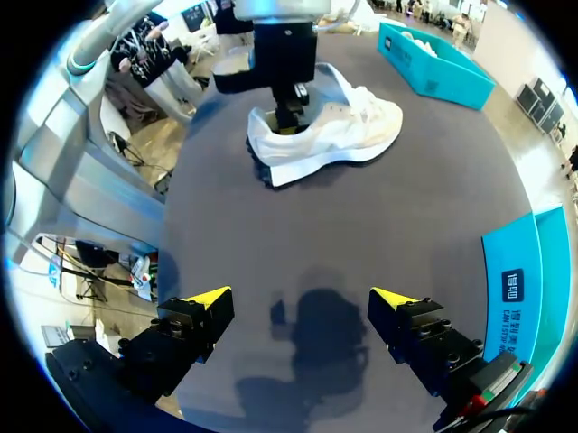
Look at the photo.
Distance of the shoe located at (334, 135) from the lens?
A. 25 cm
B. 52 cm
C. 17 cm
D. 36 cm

A

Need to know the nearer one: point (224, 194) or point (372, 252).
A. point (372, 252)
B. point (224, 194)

A

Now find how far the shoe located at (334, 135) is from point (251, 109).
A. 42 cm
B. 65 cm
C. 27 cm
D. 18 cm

C

